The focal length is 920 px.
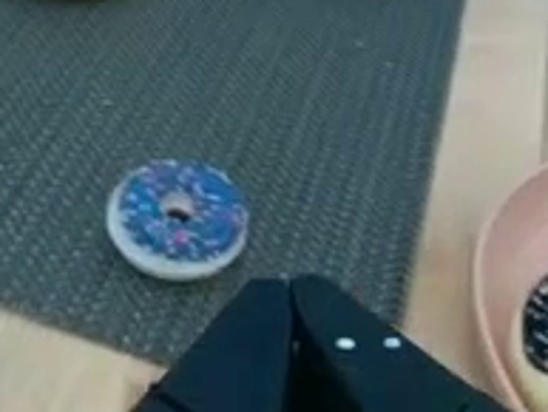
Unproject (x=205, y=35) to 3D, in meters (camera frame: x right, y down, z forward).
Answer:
(-0.033, -0.080, 0.428)

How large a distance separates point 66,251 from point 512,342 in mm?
154

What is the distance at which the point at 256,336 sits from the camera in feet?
0.289

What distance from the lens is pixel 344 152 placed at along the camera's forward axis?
391mm

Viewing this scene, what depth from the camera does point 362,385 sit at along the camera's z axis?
0.079 meters

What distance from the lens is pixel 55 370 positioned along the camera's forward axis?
289 millimetres

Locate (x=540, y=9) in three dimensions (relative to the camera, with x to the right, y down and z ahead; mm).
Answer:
(145, -108, 509)

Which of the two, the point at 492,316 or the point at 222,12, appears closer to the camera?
the point at 492,316

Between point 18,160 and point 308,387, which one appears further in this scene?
point 18,160

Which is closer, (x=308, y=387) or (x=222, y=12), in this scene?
(x=308, y=387)

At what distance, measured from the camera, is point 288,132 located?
0.392 meters

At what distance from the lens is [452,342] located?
0.331 meters

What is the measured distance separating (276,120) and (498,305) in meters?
0.124

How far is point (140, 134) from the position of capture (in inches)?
14.62

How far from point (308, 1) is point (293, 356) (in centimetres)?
39.7

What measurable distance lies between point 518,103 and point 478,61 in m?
0.032

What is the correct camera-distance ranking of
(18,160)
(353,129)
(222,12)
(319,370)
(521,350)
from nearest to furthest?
(319,370), (521,350), (18,160), (353,129), (222,12)

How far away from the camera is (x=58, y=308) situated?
30.5cm

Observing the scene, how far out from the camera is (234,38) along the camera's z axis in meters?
0.430

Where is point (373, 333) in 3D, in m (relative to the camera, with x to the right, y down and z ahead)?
(0.009, 0.012, 0.090)

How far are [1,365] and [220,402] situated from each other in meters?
0.231

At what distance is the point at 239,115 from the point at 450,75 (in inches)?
4.51

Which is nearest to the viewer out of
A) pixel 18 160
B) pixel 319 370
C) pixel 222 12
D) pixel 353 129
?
pixel 319 370
